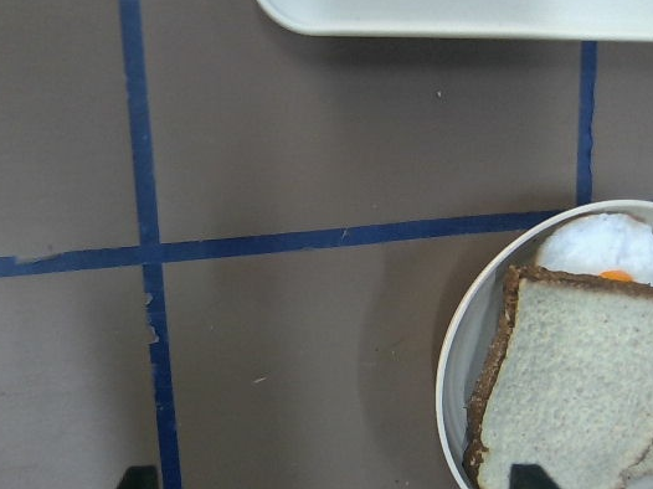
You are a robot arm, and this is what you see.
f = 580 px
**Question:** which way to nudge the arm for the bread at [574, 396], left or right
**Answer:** Looks like right.

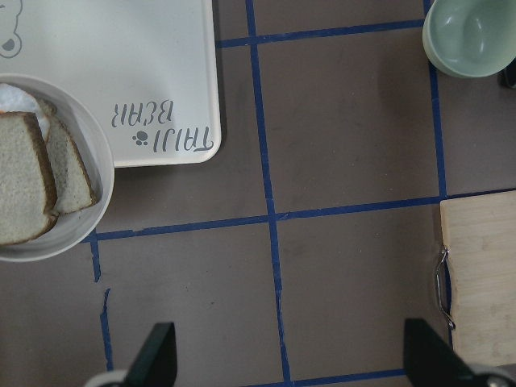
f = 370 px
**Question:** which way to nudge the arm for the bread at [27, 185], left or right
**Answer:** Looks like left.

